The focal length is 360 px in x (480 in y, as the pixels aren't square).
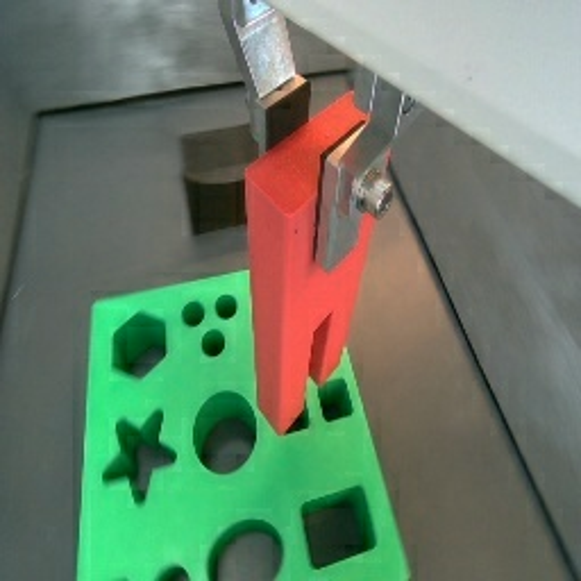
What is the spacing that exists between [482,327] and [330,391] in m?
0.186

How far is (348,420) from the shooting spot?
0.987ft

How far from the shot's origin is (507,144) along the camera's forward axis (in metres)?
0.067

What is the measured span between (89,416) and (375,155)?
0.940 feet

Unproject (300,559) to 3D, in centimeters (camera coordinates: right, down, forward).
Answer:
(1.2, 14.5, 25.5)

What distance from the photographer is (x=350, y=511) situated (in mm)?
315

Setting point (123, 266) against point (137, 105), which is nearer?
point (123, 266)

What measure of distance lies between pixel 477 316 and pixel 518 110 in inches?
14.70

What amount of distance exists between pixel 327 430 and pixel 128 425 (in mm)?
168

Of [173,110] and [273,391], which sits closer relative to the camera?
[273,391]

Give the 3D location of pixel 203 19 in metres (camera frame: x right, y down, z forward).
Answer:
(-0.126, -0.321, 0.550)

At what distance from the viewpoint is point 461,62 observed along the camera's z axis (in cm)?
6.5

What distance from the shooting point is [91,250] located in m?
0.427

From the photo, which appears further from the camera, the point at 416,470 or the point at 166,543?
the point at 416,470

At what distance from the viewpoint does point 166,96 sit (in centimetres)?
56.1

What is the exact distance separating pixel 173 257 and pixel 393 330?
26.5cm

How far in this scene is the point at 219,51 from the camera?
0.562m

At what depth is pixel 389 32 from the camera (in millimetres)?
72

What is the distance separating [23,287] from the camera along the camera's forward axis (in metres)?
0.400

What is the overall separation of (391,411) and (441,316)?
113 mm

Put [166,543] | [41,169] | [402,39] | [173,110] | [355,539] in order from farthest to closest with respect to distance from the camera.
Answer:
[173,110] > [41,169] > [355,539] > [166,543] > [402,39]

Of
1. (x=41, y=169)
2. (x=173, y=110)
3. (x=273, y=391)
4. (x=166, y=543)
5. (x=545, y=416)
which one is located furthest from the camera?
(x=173, y=110)

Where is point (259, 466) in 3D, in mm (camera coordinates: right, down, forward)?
(-19, 103, 282)
